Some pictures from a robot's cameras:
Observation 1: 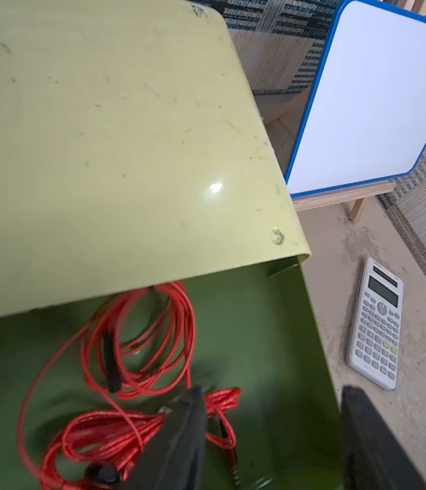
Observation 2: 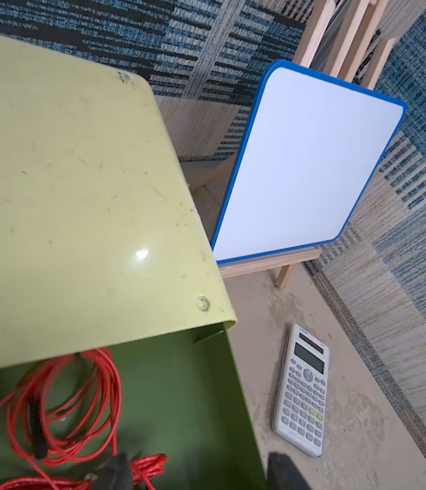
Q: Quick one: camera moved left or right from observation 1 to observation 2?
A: right
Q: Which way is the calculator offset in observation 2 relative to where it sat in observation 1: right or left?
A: left
